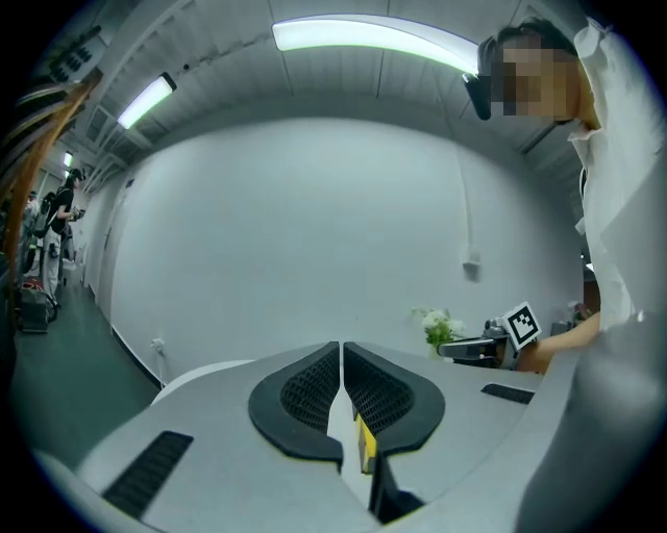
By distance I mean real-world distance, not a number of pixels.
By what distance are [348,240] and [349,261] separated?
9.5 cm

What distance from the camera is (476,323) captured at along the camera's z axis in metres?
0.608

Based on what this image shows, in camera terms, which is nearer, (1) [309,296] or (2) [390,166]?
(1) [309,296]

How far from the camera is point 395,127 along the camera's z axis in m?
0.793

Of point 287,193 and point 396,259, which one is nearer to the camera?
point 396,259

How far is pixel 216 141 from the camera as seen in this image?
87.9 cm

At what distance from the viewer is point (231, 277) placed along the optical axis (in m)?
0.703

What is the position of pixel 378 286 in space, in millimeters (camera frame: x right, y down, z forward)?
(179, 90, 662)

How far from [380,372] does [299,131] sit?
48.06 inches

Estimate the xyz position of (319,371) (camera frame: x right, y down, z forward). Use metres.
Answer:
(-0.010, 0.061, 0.081)

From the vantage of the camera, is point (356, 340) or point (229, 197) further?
point (229, 197)

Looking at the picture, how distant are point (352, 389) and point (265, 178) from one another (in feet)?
3.246

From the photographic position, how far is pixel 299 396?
0.212 feet

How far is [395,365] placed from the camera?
0.239ft

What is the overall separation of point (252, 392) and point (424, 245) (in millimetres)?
782

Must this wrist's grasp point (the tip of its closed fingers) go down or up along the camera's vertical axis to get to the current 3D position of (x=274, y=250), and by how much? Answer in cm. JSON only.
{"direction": "up", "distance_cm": 12.7}

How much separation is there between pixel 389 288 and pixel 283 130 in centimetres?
117.7

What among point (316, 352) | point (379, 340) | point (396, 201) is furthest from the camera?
point (396, 201)

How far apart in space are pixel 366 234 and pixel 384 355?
65.0cm

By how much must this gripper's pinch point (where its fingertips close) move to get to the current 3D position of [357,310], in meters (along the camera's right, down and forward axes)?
(0.081, 0.137, 0.542)

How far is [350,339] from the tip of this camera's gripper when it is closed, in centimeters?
58.8

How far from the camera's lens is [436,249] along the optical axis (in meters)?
0.671

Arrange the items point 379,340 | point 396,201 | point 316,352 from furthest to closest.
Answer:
point 396,201
point 379,340
point 316,352

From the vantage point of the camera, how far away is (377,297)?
2.152 ft

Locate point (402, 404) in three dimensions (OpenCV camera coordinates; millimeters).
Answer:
(29, 62, 54)

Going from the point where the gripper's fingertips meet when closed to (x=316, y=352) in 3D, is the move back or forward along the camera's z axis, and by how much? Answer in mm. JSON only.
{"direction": "back", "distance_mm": 19}

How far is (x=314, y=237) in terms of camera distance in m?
0.708
